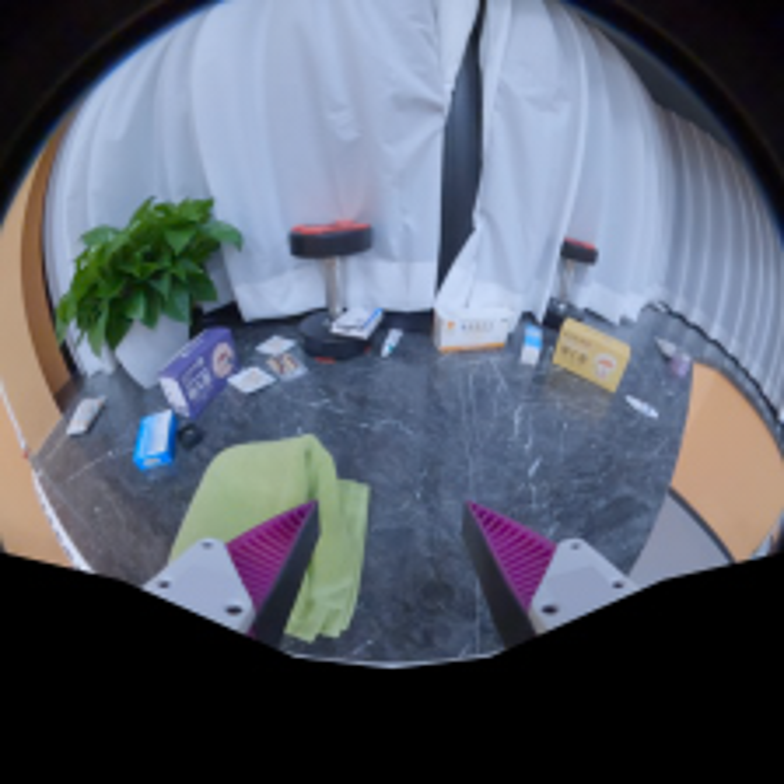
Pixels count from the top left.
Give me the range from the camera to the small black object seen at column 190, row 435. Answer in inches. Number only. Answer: 16.5
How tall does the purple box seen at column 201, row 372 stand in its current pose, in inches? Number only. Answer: 3.7
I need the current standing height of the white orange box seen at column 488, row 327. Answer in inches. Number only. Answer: 2.8
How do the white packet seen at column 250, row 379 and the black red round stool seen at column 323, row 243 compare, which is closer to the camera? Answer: black red round stool
